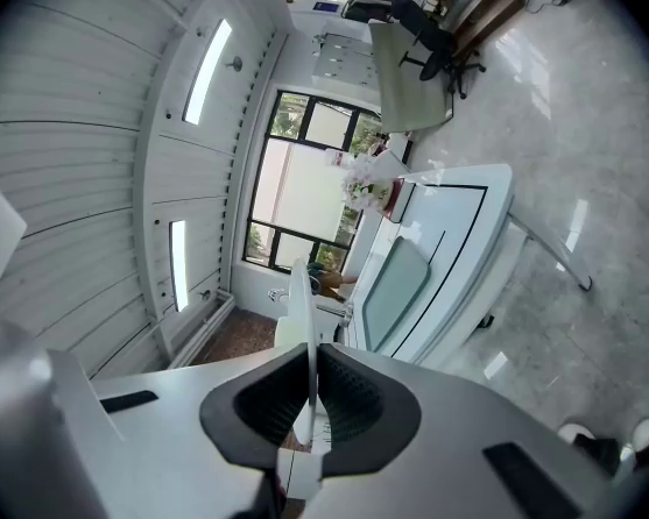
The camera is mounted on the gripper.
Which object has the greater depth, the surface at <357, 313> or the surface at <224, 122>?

surface at <224, 122>

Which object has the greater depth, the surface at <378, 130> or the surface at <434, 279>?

surface at <378, 130>

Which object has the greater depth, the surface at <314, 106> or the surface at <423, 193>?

surface at <314, 106>

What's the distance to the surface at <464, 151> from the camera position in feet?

4.3

